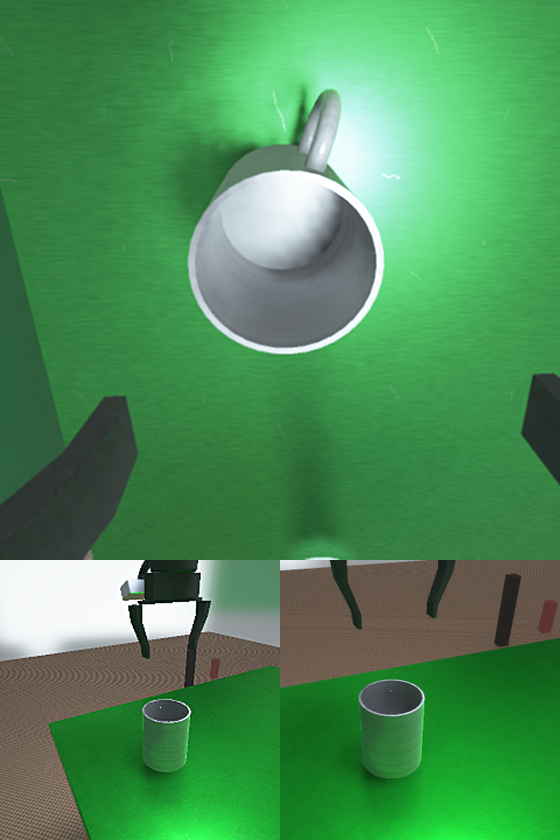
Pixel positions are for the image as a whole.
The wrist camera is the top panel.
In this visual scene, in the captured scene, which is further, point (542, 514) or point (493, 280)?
point (542, 514)

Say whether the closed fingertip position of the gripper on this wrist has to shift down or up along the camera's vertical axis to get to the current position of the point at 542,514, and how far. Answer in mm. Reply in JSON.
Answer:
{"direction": "down", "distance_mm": 197}

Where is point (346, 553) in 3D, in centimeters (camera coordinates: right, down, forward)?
(6.8, 27.7, 44.6)

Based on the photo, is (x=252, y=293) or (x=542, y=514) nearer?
(x=252, y=293)

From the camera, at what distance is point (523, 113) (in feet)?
0.94

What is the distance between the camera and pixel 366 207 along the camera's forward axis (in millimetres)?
310

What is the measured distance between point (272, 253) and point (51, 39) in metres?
0.19

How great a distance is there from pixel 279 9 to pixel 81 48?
0.402 ft

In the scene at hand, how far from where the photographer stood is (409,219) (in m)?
0.31

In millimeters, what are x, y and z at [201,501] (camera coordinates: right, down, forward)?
(-74, 208, 416)

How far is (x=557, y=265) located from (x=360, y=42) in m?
0.22

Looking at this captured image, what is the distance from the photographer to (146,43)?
269mm

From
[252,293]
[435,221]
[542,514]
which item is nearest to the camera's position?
[252,293]

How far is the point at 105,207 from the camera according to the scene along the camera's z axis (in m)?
0.31

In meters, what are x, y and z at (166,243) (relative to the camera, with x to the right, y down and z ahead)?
(-0.082, -0.026, 0.318)

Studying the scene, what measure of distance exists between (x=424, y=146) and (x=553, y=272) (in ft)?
0.47

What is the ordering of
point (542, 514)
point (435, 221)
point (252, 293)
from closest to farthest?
1. point (252, 293)
2. point (435, 221)
3. point (542, 514)

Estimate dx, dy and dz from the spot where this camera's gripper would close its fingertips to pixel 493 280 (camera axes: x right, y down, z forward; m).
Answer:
(0.150, -0.032, 0.229)

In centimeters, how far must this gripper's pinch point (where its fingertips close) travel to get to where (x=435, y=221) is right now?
24.4

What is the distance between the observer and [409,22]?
267 mm

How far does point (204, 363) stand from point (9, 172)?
19.4 centimetres

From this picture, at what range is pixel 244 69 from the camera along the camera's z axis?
0.28 meters

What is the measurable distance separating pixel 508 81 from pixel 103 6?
0.25m

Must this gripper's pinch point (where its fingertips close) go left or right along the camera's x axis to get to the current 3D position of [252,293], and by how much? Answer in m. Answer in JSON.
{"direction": "left", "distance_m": 0.029}

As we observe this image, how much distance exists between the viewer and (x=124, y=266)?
0.32m

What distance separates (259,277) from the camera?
0.30 metres
